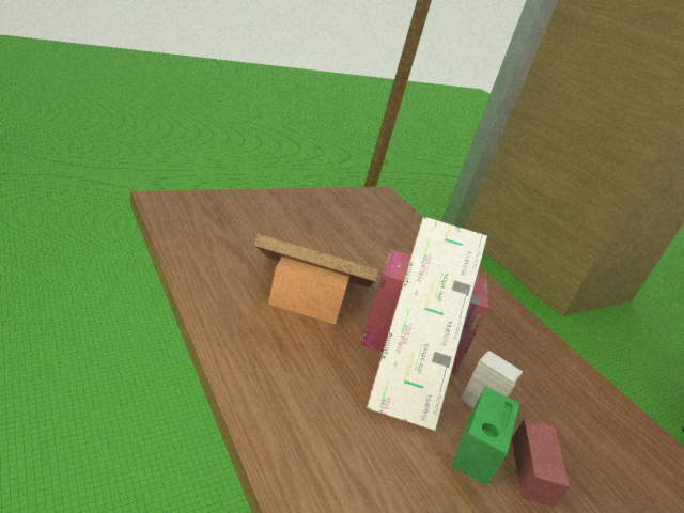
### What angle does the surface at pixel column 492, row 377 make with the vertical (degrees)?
0°

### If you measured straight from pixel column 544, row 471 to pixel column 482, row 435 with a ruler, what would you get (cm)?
7.3 centimetres

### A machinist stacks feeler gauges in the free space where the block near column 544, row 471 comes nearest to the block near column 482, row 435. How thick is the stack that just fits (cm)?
1.2 centimetres

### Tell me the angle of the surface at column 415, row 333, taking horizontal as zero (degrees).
48°

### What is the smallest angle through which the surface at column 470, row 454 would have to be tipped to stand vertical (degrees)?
0°

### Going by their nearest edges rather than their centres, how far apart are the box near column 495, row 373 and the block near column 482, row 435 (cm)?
1.2 centimetres

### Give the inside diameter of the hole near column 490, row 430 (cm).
1.8 centimetres

